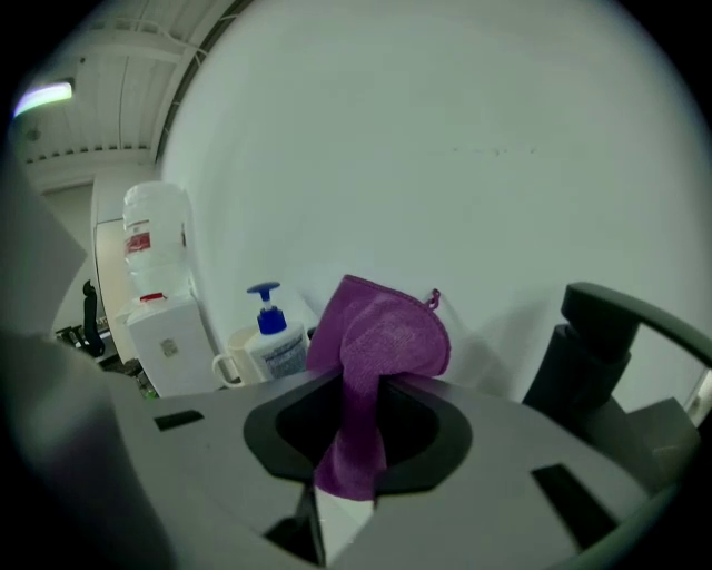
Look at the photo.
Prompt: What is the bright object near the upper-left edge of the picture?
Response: It is a light fixture mounted on the ceiling.

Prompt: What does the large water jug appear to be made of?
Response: The large water jug appears to be made of clear plastic.

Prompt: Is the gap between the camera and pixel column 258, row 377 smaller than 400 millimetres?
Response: Yep.

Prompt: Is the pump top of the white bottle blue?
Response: Yes

